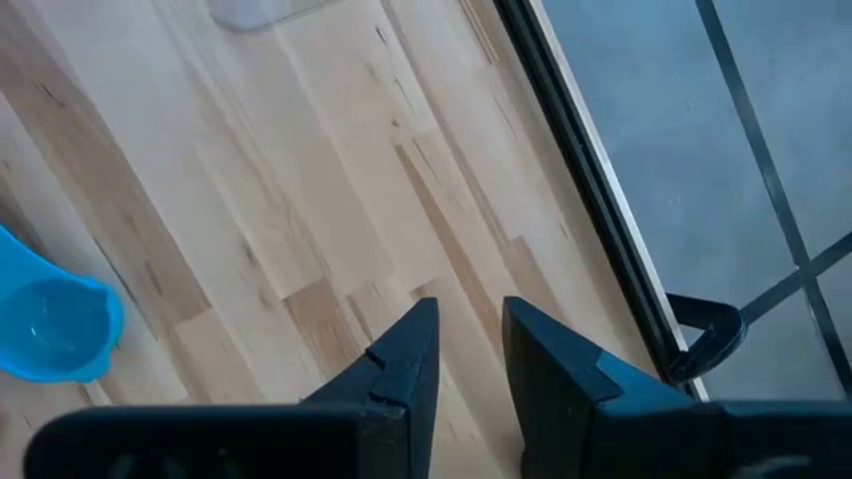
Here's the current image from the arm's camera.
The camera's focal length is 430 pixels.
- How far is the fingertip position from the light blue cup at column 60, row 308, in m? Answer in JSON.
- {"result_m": 0.304}
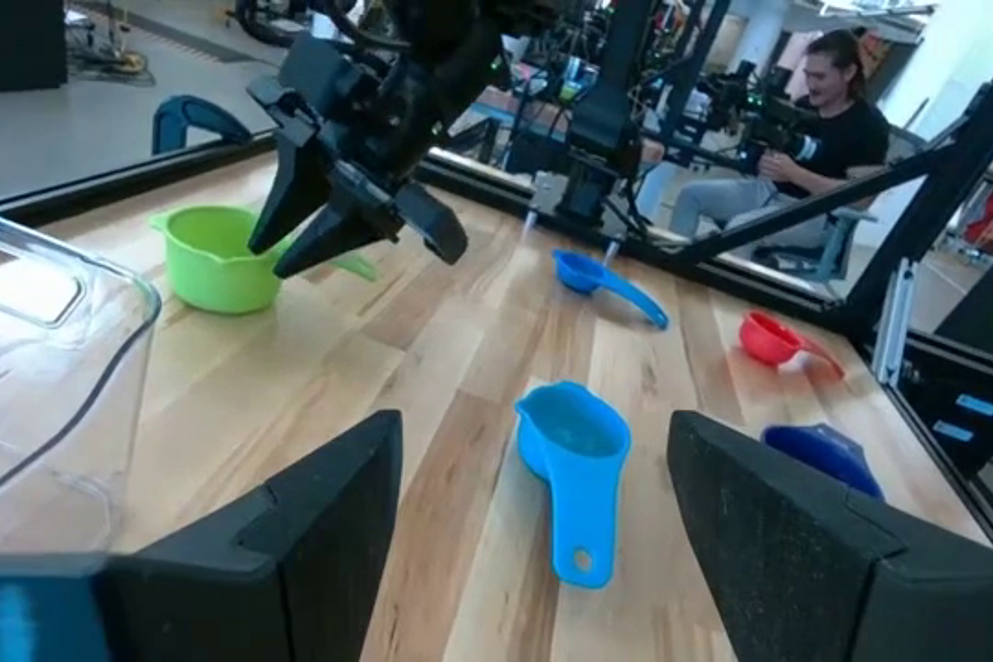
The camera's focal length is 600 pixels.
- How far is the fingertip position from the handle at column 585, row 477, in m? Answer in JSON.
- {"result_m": 0.217}
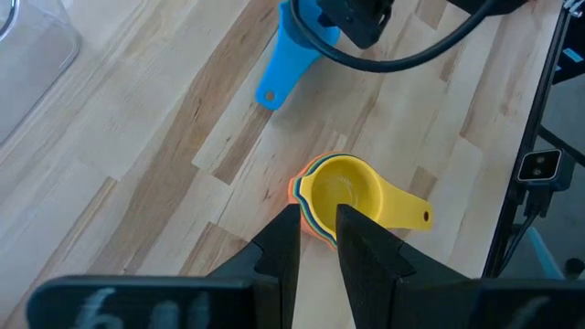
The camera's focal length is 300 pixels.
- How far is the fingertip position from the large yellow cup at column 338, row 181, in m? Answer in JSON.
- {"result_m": 0.175}
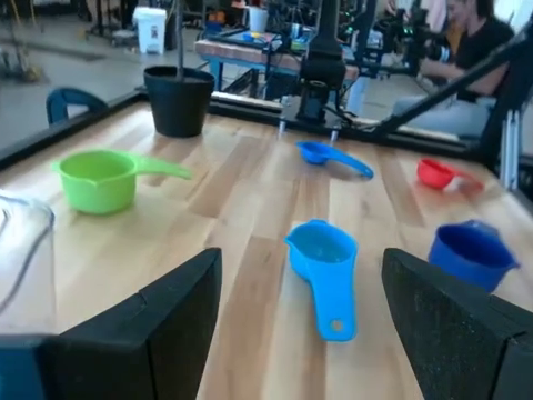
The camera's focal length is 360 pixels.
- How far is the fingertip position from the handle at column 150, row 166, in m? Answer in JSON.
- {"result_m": 0.342}
